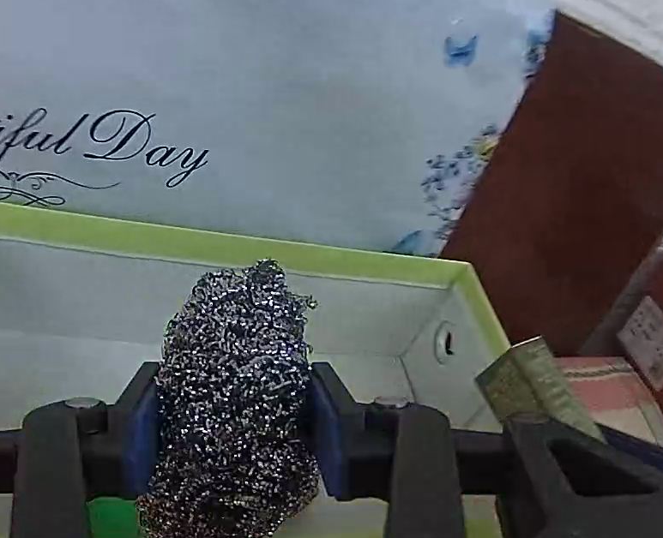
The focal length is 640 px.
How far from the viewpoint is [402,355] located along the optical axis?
1.333 feet

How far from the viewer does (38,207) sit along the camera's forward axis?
10.80 inches

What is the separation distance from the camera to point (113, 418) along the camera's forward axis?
10.5cm

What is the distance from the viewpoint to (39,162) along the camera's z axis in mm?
257

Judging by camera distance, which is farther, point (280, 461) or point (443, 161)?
point (443, 161)

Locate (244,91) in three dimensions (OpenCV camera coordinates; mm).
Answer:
(-37, -77, 268)

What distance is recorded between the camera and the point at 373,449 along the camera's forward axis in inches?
4.16

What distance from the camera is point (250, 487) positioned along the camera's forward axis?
12.9cm

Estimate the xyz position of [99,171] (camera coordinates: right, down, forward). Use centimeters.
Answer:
(-10.3, -4.3, 27.0)

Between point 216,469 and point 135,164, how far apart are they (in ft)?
0.60

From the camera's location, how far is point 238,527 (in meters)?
0.13

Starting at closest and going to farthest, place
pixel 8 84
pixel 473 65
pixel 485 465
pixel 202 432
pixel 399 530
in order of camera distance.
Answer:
1. pixel 399 530
2. pixel 485 465
3. pixel 202 432
4. pixel 8 84
5. pixel 473 65

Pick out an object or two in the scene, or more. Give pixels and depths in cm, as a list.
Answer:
- steel wool scourer [233, 414]: 13.0 cm

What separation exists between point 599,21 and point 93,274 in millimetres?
314

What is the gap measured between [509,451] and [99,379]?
0.27 m

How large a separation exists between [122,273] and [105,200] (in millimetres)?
40

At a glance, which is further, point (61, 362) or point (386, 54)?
point (61, 362)

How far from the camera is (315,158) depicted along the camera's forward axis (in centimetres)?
30.4
